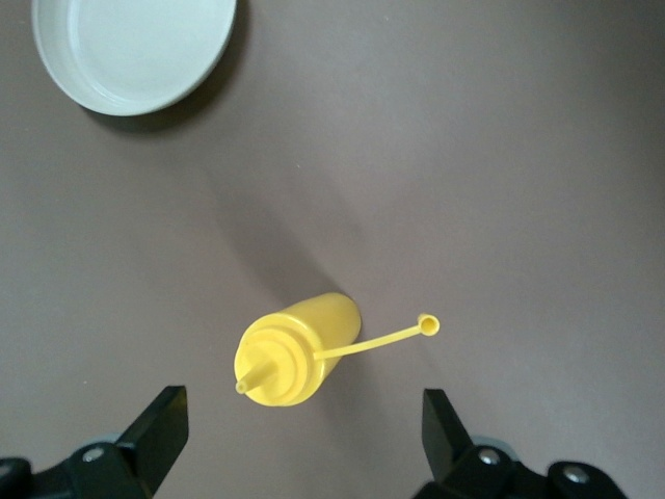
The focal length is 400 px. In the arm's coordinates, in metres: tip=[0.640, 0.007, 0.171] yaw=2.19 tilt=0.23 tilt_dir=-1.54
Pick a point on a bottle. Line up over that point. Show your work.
Bottle: at (289, 350)
Where the gripper would land: (328, 369)
Gap right in the image ≈ -0.016 m
Gap up in the image ≈ 0.012 m
Image right, in the arm's axes = (cos(yaw), sin(yaw)) = (cos(2.19), sin(2.19)) = (-0.580, 0.814)
Image up, in the arm's axes = (-sin(yaw), cos(yaw)) = (-0.814, -0.580)
Move = gap right × image right + gap up × image up = -0.016 × (-0.580, 0.814) + 0.012 × (-0.814, -0.580) = (0.000, -0.020) m
Target = tip + move = (0.640, 0.007) + (0.000, -0.020) = (0.640, -0.013) m
Length of the move = √(0.000² + (-0.020)²) = 0.02000 m
Lined up before the move (within 0.02 m)? 0.02000 ≥ 0.02, so no
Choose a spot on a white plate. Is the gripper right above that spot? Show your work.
White plate: at (126, 57)
Where the gripper would land: (328, 369)
Gap right in the image ≈ -0.215 m
Gap up in the image ≈ 0.245 m
Image right, in the arm's axes = (cos(yaw), sin(yaw)) = (cos(2.19), sin(2.19)) = (-0.580, 0.814)
Image up, in the arm's axes = (-sin(yaw), cos(yaw)) = (-0.814, -0.580)
Move = gap right × image right + gap up × image up = -0.215 × (-0.580, 0.814) + 0.245 × (-0.814, -0.580) = (-0.075, -0.317) m
Target = tip + move = (0.640, 0.007) + (-0.075, -0.317) = (0.565, -0.310) m
Length of the move = √((-0.075)² + (-0.317)²) = 0.326 m
Lined up (within 0.02 m)? 0.326 ≥ 0.02, so no
